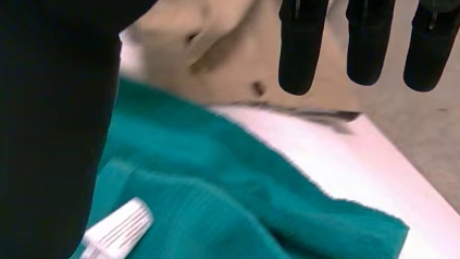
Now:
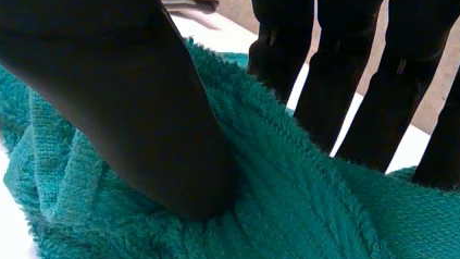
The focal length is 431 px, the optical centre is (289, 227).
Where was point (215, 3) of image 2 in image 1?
[357, 115]
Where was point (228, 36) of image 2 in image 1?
[363, 143]
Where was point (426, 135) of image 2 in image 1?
out of view
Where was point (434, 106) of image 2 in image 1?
out of view
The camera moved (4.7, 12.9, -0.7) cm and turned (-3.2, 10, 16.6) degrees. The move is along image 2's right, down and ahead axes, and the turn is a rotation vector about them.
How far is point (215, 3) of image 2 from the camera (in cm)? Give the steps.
In image 1: (357, 115)
Lens distortion: small
With the camera's turn undone = (357, 115) rotated by (3.2, -10, -16.6) degrees = (244, 86)
Parallax in y = 86 - 3 = 83 px
Pixels from centre = 86 - 227 = -141 px
Depth = (focal length * move down - pixels from centre * move ahead) / parallax = (431 * 12.9 - (-141) * (-0.7)) / 83 = (5559.9 - 98.7) / 83 = 5461.2 / 83 = 65.8 cm
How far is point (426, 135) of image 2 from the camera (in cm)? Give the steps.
In image 1: out of view, so can't triangulate
Estimated depth: about 64.9 cm
